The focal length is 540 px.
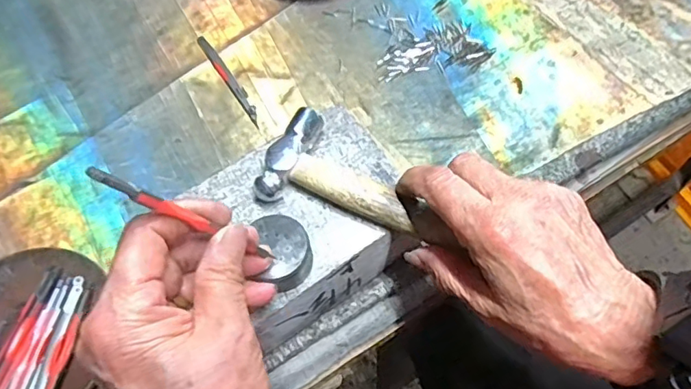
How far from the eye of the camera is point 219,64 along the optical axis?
1.470 feet

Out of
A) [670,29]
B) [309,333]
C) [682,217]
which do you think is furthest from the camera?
[682,217]

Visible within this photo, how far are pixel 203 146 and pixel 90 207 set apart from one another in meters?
0.091

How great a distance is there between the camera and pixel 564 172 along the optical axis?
0.376 metres

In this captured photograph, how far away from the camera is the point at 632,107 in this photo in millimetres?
410

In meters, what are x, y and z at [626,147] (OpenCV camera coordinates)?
(0.202, -0.034, 0.388)

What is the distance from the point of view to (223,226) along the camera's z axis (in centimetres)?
24.4

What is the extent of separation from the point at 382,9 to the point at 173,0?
0.191m

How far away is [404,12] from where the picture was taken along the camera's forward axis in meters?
0.470

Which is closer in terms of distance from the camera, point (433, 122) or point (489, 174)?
point (489, 174)

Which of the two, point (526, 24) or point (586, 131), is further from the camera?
point (526, 24)

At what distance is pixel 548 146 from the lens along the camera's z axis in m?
0.396

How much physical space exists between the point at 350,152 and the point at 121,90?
22.6 cm

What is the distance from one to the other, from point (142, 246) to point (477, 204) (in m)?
0.145

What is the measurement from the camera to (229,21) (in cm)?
46.4

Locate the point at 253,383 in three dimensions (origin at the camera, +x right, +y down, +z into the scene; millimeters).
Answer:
(-36, 73, 209)

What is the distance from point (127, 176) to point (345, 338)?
20.3 cm

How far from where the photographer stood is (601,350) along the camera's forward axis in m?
0.229

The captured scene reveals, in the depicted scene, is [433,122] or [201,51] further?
[201,51]

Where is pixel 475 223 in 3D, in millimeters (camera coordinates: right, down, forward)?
(58, 13, 241)

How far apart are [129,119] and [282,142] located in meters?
0.176

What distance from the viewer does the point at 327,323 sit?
338 mm

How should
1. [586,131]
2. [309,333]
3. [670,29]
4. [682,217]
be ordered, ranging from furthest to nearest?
[682,217] → [670,29] → [586,131] → [309,333]
